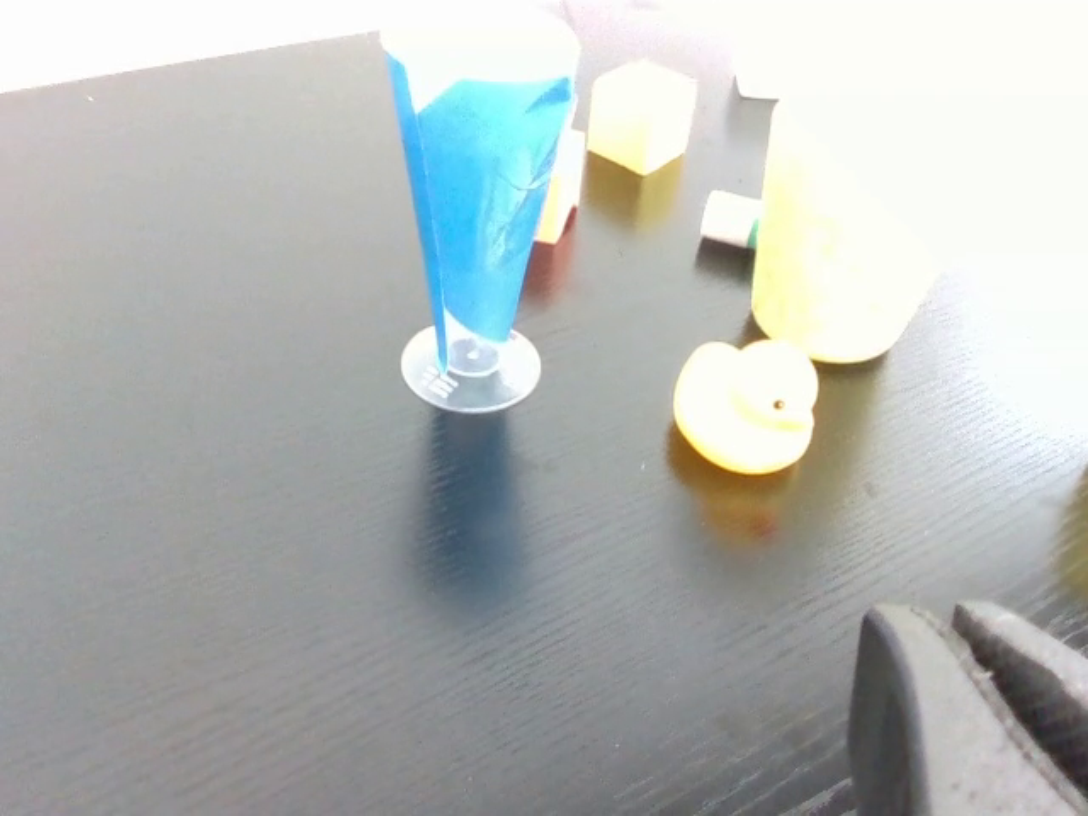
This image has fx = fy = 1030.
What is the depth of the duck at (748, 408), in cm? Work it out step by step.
True size ≈ 4.9 cm
Endpoints: (674, 408), (813, 408)
Apparent size = 813 - 674 = 139 px
Depth = focal length × true size / apparent size = 1030 × 4.9 / 139 = 36.3 cm
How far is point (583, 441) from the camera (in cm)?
37.4
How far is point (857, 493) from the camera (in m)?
0.364
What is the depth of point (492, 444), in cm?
36.9
